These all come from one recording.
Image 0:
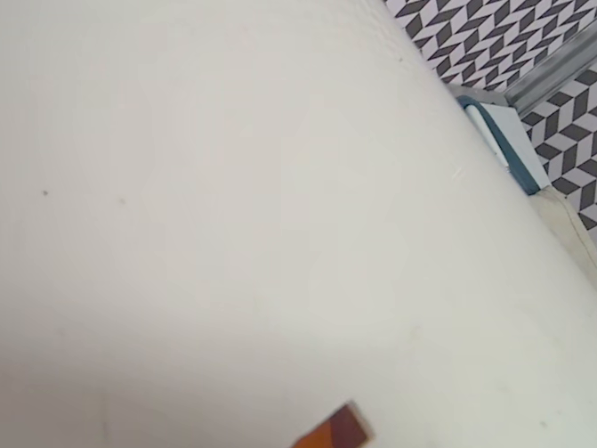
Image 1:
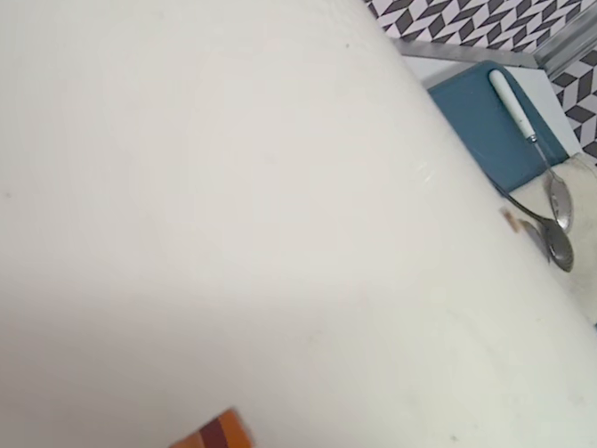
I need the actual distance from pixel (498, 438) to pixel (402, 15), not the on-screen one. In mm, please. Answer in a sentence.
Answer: In the real scene, pixel (498, 438) and pixel (402, 15) are separated by 571 mm, point to point.
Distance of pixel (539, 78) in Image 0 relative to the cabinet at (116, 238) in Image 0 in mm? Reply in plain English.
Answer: Straight-line distance, the cabinet at (116, 238) in Image 0 to pixel (539, 78) in Image 0: 805 mm.
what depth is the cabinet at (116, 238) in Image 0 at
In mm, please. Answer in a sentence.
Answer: Seen from the camera, the cabinet at (116, 238) in Image 0 lies at a depth of 108 mm.
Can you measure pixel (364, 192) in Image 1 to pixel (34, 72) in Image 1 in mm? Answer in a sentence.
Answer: The actual distance between pixel (364, 192) in Image 1 and pixel (34, 72) in Image 1 is close to 71 mm.
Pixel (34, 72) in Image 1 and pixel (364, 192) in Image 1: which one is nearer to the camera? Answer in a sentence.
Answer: Comparing how far pixel (34, 72) in Image 1 and pixel (364, 192) in Image 1 are from the camera, the nearer is pixel (34, 72) in Image 1.
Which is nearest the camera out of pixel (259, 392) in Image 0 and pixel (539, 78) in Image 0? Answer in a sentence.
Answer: Checking pixel (259, 392) in Image 0 against pixel (539, 78) in Image 0, the one with less depth is pixel (259, 392) in Image 0.
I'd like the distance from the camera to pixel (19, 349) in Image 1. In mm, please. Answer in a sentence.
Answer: From the lens, pixel (19, 349) in Image 1 is about 93 mm away.
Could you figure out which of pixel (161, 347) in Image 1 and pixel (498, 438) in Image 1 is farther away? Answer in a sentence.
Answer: Ranking pixel (161, 347) in Image 1 and pixel (498, 438) in Image 1 by depth, the farther comes out as pixel (498, 438) in Image 1.
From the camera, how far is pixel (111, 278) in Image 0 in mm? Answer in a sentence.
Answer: Relative to the camera, pixel (111, 278) in Image 0 sits at a depth of 107 mm.
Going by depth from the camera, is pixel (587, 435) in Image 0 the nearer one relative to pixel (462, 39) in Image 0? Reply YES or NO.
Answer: YES
